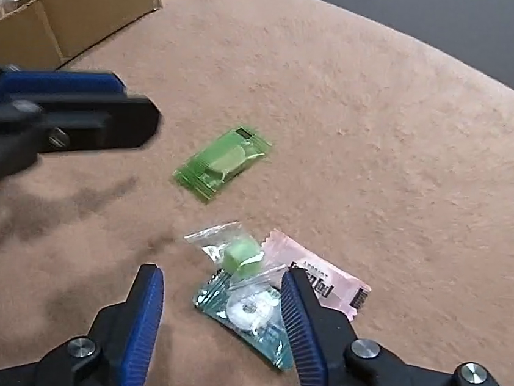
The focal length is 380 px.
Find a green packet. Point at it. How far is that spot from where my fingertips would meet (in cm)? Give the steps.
Where the fingertips would meet: pixel (220, 284), depth ≈ 12.9 cm
Green packet: pixel (240, 146), depth ≈ 18.8 cm
Ahead = object depth - fingertip depth = 18.8 - 12.9 = 5.9 cm
Right of the fingertips ≈ 1.0 cm
Down from the fingertips ≈ -5.4 cm
Total distance = sqrt(ahead^2 + right^2 + down^2) = sqrt(5.9^2 + 1.0^2 + (-5.4)^2) = 8.1 cm
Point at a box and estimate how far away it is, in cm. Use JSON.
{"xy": [60, 17], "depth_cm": 22.8}
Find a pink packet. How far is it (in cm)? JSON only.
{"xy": [338, 290], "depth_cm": 14.1}
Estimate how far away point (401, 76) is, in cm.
21.0
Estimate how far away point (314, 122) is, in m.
0.196
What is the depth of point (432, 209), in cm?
15.7
